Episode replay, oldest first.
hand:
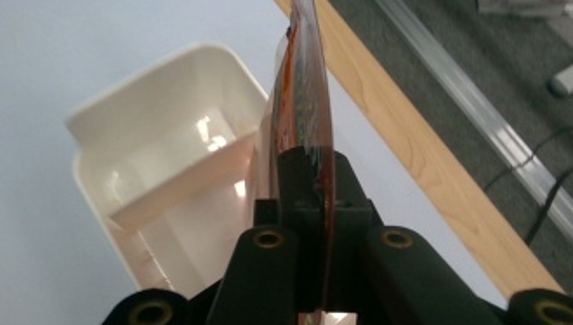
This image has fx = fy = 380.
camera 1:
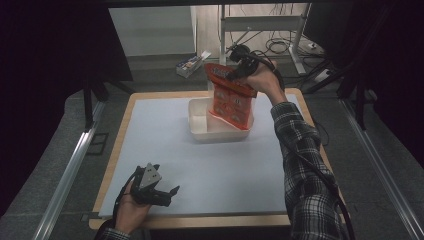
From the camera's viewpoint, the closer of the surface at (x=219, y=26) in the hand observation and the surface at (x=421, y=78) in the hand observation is the surface at (x=219, y=26) in the hand observation.
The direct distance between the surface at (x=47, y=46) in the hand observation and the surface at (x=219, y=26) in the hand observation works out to 6 in.
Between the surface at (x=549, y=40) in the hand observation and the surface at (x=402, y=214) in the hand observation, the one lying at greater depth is the surface at (x=549, y=40) in the hand observation.
